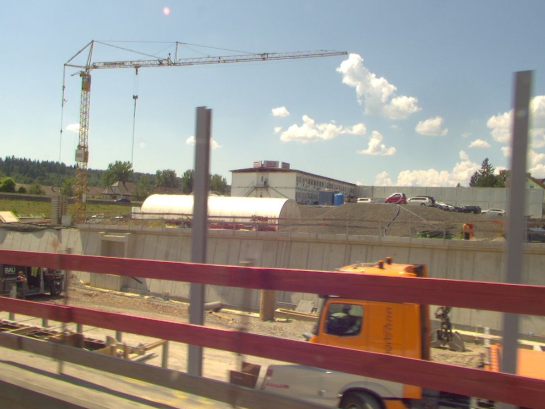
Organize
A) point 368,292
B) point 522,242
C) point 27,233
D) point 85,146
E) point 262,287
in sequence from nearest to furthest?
1. point 522,242
2. point 368,292
3. point 262,287
4. point 27,233
5. point 85,146

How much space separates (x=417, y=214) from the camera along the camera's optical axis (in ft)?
186

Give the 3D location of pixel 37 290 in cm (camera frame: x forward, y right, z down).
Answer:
(2567, -1394, 486)

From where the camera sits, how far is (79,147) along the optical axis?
6059cm

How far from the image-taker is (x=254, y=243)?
32145mm

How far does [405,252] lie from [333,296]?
733 inches

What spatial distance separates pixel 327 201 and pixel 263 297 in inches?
2063

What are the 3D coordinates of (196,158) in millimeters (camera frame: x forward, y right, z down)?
(8175, -1404, -813)

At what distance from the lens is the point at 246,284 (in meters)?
31.6

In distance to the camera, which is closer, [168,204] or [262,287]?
[262,287]

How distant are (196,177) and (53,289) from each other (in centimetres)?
2273

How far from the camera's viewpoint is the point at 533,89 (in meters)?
6.19

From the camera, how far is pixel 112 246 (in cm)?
3735

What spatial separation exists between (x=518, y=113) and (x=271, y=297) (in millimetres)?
22920

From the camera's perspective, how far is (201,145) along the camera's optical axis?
8.28 meters

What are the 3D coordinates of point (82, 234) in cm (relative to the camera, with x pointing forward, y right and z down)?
(3857, -1677, 259)

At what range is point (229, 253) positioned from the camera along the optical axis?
32534 millimetres

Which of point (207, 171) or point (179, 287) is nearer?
point (207, 171)

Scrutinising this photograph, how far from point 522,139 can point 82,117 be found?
63069mm

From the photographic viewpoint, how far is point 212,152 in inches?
331

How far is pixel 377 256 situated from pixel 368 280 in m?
18.8

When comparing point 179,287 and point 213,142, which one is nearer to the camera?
point 213,142

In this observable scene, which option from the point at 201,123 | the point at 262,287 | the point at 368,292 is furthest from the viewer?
the point at 262,287
